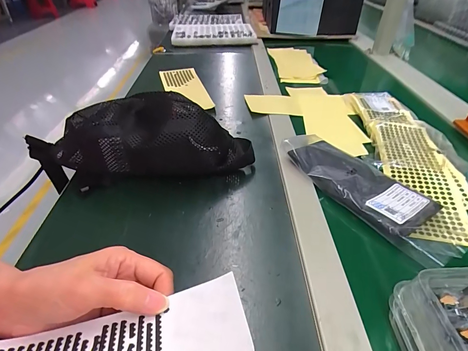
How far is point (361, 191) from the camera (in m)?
0.39
